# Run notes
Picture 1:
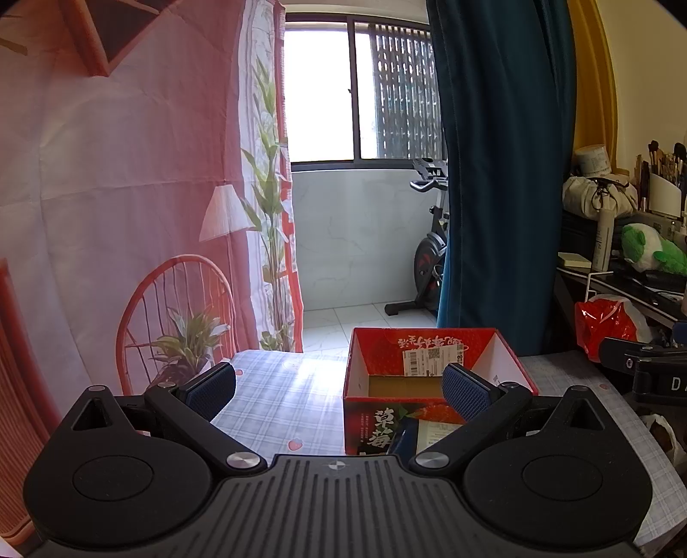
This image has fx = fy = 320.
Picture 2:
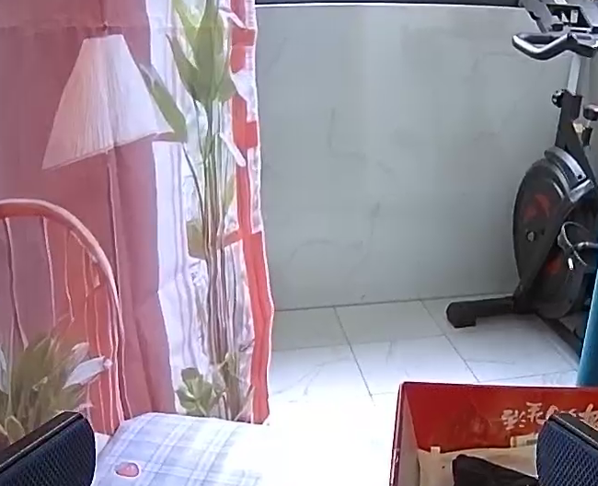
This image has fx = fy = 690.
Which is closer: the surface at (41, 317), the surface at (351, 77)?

That would be the surface at (41, 317).

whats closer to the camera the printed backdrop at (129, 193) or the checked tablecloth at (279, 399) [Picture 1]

That would be the printed backdrop.

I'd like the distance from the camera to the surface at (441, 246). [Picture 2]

About 232 cm.

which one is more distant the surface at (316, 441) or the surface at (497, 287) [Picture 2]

The surface at (497, 287) lies farther out.

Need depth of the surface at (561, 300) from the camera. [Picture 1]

Maybe 82 cm.

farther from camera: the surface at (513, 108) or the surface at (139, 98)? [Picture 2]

The surface at (513, 108), by depth.

